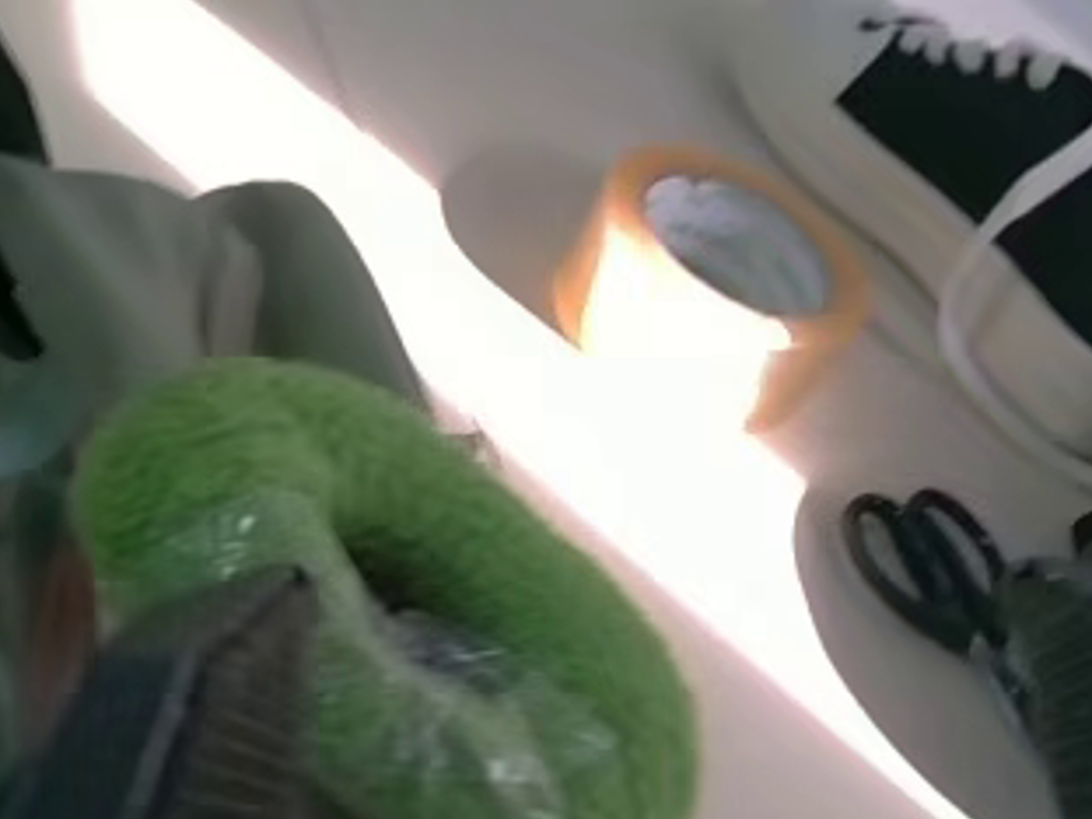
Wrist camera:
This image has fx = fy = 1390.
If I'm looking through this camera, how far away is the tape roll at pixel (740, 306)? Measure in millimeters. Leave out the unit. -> 445
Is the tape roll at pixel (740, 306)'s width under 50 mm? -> No
